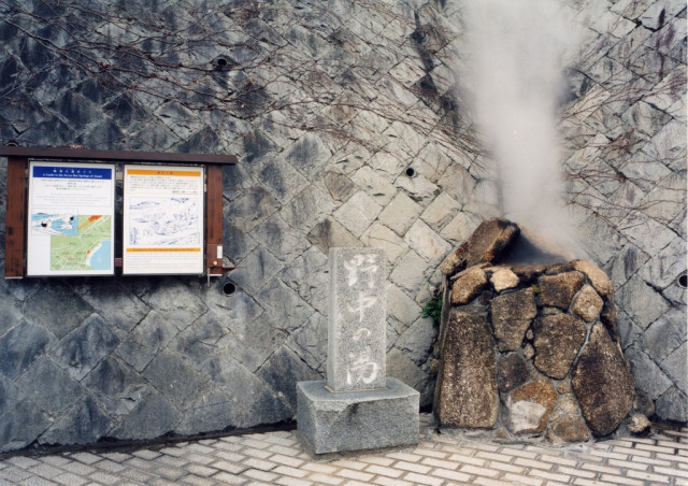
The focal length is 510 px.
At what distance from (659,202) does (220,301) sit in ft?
15.4

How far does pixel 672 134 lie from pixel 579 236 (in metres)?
1.41

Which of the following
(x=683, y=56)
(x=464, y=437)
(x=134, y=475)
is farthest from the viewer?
(x=683, y=56)

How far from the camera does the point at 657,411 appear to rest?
17.0 feet

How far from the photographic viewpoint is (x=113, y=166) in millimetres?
4598

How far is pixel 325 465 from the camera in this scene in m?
4.14

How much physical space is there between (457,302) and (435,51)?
131 inches

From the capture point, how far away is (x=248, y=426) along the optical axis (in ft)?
16.3

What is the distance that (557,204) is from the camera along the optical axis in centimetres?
618

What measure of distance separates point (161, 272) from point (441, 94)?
155 inches

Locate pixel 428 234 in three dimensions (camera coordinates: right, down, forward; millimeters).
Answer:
(959, -92, 5840)

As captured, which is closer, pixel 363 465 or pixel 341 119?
pixel 363 465

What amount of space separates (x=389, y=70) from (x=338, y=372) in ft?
12.2

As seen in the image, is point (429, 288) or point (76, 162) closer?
point (76, 162)

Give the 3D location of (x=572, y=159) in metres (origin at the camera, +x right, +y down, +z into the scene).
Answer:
(2.76, -1.01, 6.21)

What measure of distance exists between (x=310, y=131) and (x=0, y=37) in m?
3.06

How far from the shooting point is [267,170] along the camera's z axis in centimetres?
537

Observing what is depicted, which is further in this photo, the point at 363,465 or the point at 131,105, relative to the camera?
the point at 131,105

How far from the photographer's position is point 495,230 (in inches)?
220

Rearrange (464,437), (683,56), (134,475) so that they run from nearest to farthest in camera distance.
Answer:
(134,475)
(464,437)
(683,56)

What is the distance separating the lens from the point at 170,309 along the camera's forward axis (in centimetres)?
489

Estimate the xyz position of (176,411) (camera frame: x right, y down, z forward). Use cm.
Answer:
(-156, 157, 478)

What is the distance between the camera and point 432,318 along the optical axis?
18.6ft
